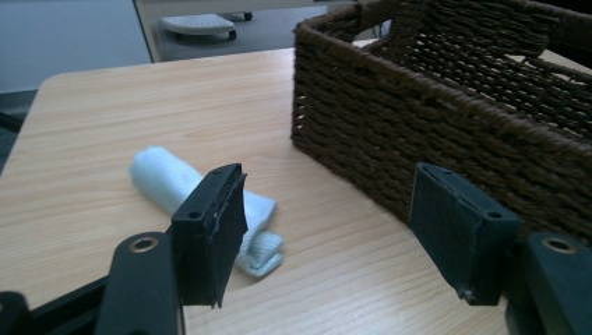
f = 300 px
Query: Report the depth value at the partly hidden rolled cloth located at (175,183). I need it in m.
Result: 0.233 metres.
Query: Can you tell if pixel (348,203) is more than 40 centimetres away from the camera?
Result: No.
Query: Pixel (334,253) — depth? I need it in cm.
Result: 23.3 centimetres.
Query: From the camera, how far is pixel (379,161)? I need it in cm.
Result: 25.1 centimetres.
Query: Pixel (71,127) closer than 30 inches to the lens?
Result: Yes.
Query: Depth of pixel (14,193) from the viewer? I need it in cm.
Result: 25.8 centimetres.
